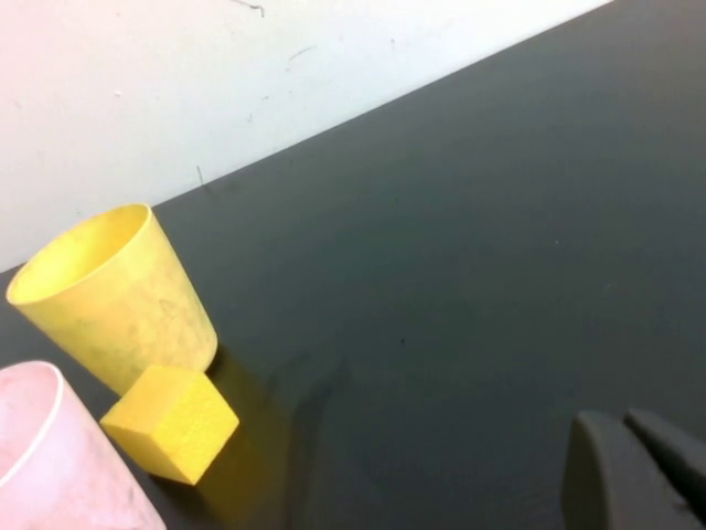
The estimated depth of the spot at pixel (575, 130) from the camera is 361 millimetres.
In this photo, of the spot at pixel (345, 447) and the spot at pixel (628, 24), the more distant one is the spot at pixel (628, 24).
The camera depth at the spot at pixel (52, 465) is 198 millimetres.
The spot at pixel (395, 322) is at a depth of 294 millimetres.
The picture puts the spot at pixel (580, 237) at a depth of 290 millimetres.
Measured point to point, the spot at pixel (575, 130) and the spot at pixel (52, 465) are 297 millimetres apart.
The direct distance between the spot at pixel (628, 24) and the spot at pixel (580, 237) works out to 223 millimetres.
